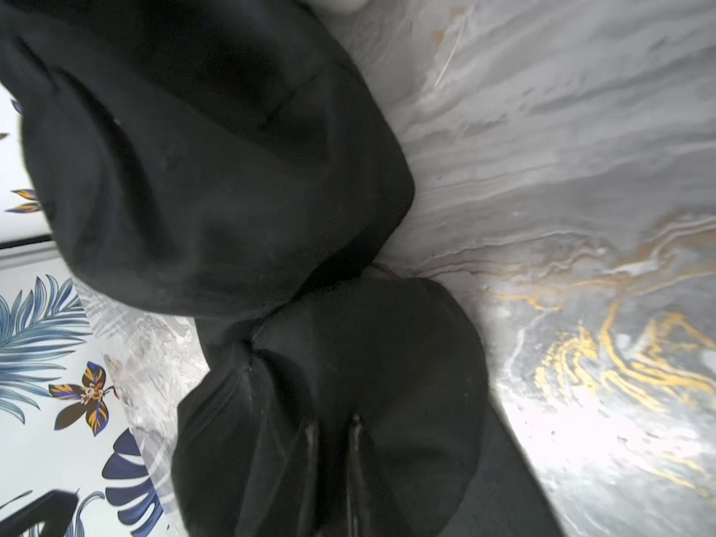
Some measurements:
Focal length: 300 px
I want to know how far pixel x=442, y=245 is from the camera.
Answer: approx. 123 millimetres
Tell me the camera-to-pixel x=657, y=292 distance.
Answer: approx. 92 millimetres
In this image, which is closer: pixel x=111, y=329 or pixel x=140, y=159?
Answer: pixel x=140, y=159
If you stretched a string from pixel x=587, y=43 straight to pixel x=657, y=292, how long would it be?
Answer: approx. 68 millimetres
